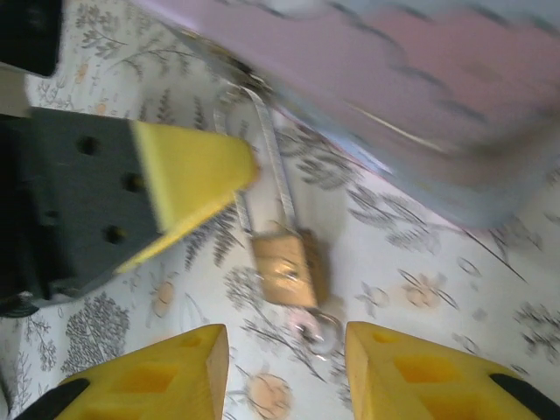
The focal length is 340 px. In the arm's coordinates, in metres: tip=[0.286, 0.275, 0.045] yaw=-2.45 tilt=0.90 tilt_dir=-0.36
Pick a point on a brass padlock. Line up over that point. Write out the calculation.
Brass padlock: at (287, 267)
Going straight down, the gripper lands at: (339, 334)
Offset right in the image ≈ -0.010 m
Offset up in the image ≈ 0.023 m
Image right, in the arm's axes = (cos(yaw), sin(yaw)) = (cos(-2.45), sin(-2.45)) = (-0.770, -0.638)
Image up, in the arm's axes = (-sin(yaw), cos(yaw)) = (0.638, -0.770)
Move = offset right · image right + offset up · image up = -0.010 · (-0.770, -0.638) + 0.023 · (0.638, -0.770) = (0.022, -0.011) m
Goal = tip + move = (0.286, 0.275) + (0.022, -0.011) = (0.308, 0.264) m
Length of the move = √(0.022² + (-0.011)²) = 0.025 m
Already lined up (within 0.02 m)? 0.025 ≥ 0.02, so no
